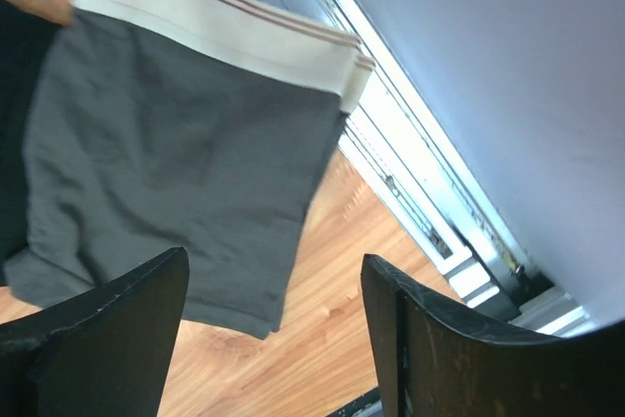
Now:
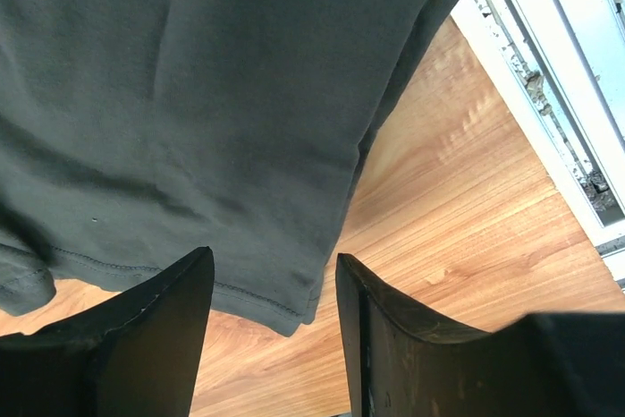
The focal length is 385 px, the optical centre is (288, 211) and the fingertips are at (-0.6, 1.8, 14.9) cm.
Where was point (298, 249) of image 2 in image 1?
[270, 275]
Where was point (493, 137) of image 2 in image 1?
[368, 205]
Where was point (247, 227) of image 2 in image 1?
[238, 263]
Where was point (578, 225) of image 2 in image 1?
[424, 255]
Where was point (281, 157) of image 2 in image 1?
[260, 217]
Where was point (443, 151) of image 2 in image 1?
[345, 213]
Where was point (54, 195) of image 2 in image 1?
[124, 243]
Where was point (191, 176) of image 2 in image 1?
[209, 230]
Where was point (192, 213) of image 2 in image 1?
[205, 254]
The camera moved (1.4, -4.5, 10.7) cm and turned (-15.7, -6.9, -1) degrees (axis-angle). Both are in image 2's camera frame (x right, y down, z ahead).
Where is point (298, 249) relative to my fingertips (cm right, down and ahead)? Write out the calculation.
Same point in image 1: (270, 275)
Lens distortion: small
With the camera's turn undone = (270, 275) rotated by (15.7, 6.9, 1) degrees = (316, 169)
Parallax in y = 169 - 249 = -80 px
Pixels from centre = 169 - 211 = -42 px
Depth = (focal length · move down - pixels from centre · move ahead) / parallax = (385 · (-4.5) - (-42) · 10.7) / (-80) = (-1732.5 - (-449.4)) / (-80) = -1283.1 / (-80) = 16.0 cm
Right of the camera = (x - centre x) · depth / focal length = (298 - 288) · 16.0 / 385 = 0.4 cm
Down from the camera = (y - centre y) · depth / focal length = (249 - 211) · 16.0 / 385 = 1.6 cm
Offset = (right, down, depth) - fingertips = (0.4, 1.6, 16.0) - (-0.6, 1.8, 14.9) = (1.0, -0.2, 1.1) cm
Between the fingers? maybe
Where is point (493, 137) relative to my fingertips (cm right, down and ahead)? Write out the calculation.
Same point in image 1: (368, 205)
Lens distortion: small
With the camera's turn undone = (368, 205) rotated by (15.7, 6.9, 1) degrees = (424, 96)
Parallax in x = 424 - 493 = -69 px
Pixels from centre = 424 - 288 = 136 px
Depth = (focal length · move right - pixels from centre · move ahead) / parallax = (385 · 1.4 - 136 · 10.7) / (-69) = (539 - 1455.2) / (-69) = -916.2 / (-69) = 13.3 cm
Right of the camera = (x - centre x) · depth / focal length = (493 - 288) · 13.3 / 385 = 7.1 cm
Down from the camera = (y - centre y) · depth / focal length = (137 - 211) · 13.3 / 385 = -2.6 cm
Offset = (right, down, depth) - fingertips = (7.1, -2.6, 13.3) - (-0.6, 1.8, 14.9) = (7.7, -4.4, -1.6) cm
Between the fingers? no
